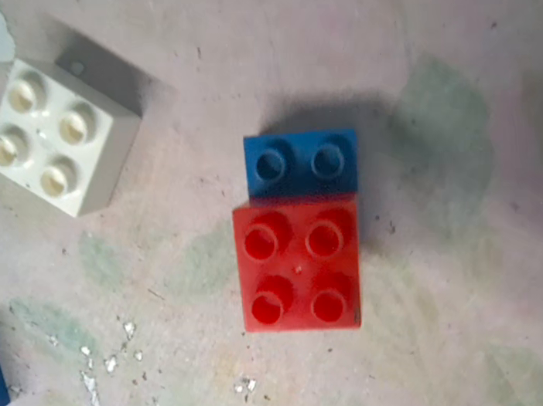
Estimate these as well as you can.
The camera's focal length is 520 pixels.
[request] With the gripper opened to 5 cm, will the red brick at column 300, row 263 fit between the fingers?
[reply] yes
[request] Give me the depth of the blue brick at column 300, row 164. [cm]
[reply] 14.8 cm
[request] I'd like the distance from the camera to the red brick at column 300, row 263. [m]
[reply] 0.136 m
